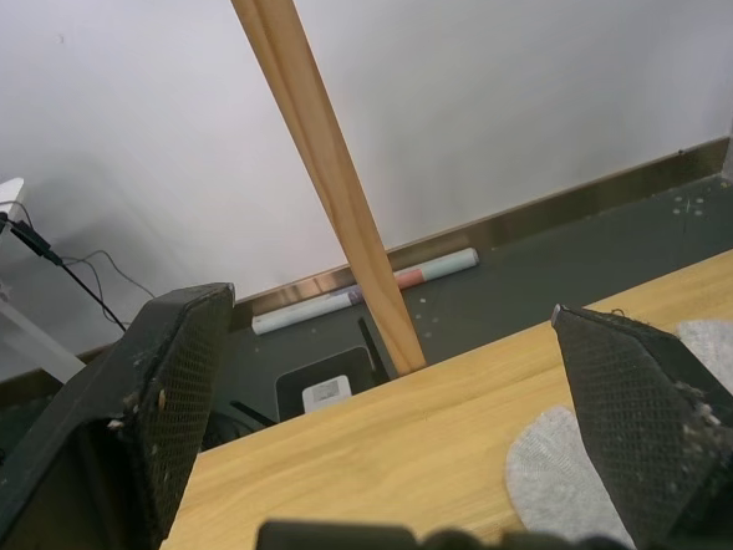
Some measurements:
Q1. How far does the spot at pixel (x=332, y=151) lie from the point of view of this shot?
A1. 23.1 cm or so.

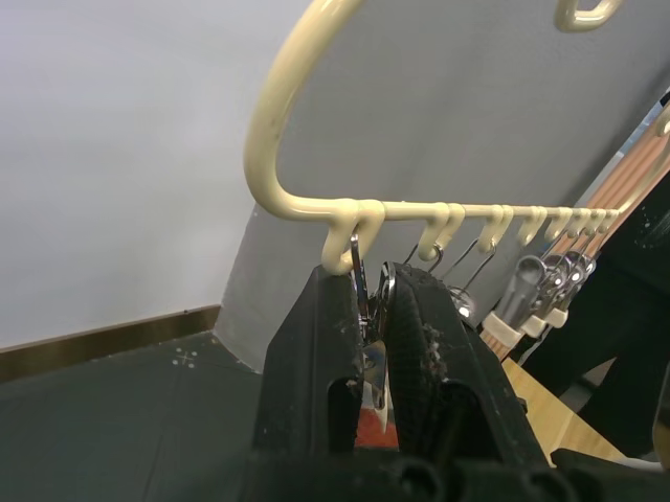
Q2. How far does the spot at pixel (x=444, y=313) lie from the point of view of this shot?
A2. 7.6 cm or so.

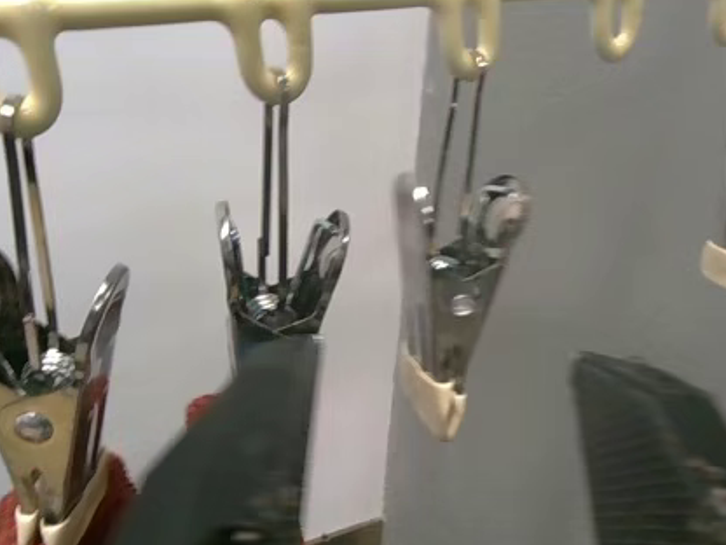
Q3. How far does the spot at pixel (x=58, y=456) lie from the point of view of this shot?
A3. 13.1 cm or so.

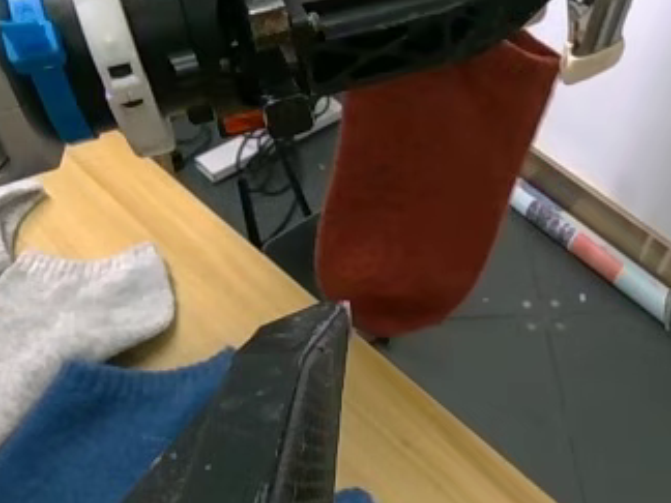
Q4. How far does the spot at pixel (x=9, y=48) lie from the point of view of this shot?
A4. 20.8 cm or so.

